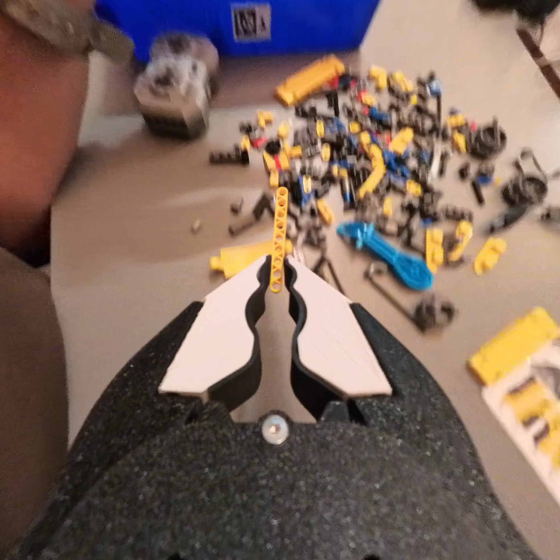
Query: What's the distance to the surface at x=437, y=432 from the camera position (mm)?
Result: 55 mm
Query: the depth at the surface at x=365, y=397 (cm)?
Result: 6.3 cm
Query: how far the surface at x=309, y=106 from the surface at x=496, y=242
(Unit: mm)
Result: 237 mm
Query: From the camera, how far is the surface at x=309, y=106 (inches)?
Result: 10.1 in
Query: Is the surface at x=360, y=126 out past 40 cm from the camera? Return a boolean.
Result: false
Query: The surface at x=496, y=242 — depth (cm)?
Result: 22.7 cm
